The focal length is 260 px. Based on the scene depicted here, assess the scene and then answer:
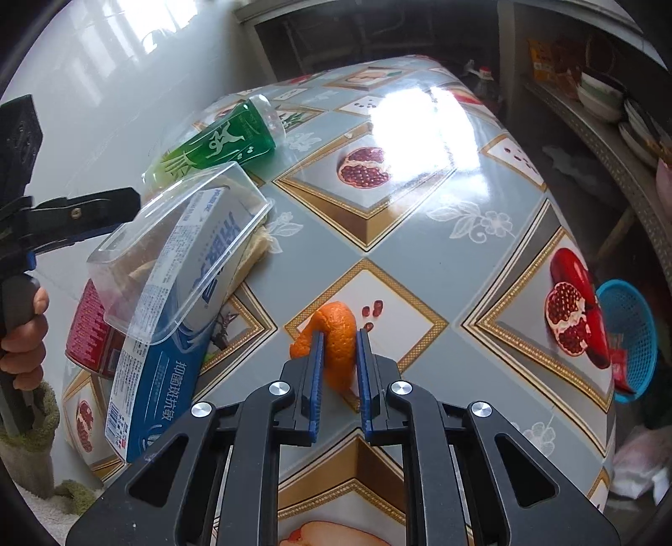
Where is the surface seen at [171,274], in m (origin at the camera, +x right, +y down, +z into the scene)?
(-0.106, -0.001, 0.133)

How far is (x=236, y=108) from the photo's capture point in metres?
0.214

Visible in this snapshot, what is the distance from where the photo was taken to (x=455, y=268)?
0.143m

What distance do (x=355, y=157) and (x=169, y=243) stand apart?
0.176 m

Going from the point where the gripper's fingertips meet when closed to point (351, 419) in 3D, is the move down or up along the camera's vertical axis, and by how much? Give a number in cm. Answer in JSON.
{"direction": "down", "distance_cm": 3.7}

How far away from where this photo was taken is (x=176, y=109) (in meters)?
0.433

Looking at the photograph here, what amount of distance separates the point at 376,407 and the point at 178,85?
76.4 centimetres

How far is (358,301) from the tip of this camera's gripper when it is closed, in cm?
3.0

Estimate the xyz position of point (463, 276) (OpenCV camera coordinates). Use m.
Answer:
(0.069, 0.000, 0.139)

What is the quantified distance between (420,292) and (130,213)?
0.167 meters

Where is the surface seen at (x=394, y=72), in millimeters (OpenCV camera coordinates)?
(88, -357, 345)

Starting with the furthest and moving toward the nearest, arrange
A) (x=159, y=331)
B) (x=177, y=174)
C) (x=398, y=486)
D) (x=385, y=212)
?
(x=177, y=174) → (x=385, y=212) → (x=159, y=331) → (x=398, y=486)

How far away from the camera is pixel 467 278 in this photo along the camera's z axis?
0.137m

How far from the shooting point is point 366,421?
0.068 meters

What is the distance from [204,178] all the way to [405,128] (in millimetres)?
199

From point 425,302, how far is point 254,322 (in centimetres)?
10.6

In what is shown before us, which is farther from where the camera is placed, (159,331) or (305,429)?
(159,331)

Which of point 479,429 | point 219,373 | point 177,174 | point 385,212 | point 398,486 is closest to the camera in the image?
point 479,429

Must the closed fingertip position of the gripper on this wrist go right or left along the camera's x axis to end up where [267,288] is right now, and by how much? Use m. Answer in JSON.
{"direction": "left", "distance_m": 0.053}

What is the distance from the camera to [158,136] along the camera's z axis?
39.9cm

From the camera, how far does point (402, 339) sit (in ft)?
0.432

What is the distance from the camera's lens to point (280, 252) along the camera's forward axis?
0.601 ft

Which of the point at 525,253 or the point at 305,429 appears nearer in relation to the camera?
the point at 305,429

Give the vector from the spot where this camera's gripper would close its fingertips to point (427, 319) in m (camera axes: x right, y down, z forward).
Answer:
(0.044, -0.013, 0.004)

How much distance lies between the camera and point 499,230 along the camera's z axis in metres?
0.144

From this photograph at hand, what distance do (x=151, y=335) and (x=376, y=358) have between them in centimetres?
12.4

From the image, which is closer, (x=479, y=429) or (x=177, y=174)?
(x=479, y=429)
